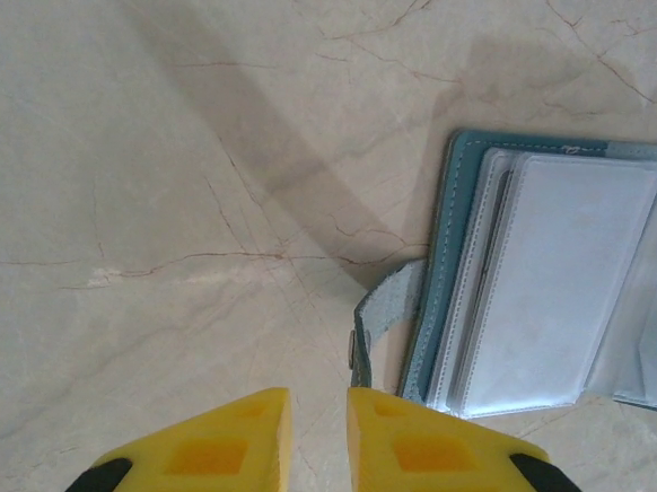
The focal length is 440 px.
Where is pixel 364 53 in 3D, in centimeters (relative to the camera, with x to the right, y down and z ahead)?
(0.9, -5.0, 11.5)

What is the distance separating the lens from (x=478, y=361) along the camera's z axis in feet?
0.499

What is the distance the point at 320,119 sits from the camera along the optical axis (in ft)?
0.386

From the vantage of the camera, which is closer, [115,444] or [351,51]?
[351,51]

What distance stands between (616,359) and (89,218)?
19.0 cm

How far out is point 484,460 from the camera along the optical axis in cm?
6.2

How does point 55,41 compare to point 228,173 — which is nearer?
point 55,41

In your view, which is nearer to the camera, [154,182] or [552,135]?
[154,182]

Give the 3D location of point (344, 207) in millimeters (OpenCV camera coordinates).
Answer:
(5, -11, 129)

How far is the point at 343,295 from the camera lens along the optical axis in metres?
0.140

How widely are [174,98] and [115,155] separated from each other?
0.78 inches

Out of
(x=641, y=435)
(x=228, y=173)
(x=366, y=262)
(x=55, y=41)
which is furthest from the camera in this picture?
(x=641, y=435)

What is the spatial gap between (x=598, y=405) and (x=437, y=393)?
0.327 feet

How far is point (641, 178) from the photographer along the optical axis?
0.469 ft

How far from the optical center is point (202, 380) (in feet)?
0.447

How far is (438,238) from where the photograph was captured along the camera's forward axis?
13.6 centimetres

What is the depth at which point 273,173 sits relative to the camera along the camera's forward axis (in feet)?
0.391

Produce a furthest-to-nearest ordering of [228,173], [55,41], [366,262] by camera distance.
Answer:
[366,262] → [228,173] → [55,41]

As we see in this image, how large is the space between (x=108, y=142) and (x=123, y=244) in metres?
0.026

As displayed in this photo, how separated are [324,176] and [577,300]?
0.101 m

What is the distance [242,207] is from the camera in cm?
12.0

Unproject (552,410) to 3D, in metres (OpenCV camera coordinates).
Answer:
(0.098, 0.072, 0.195)

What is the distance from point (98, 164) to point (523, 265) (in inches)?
4.97
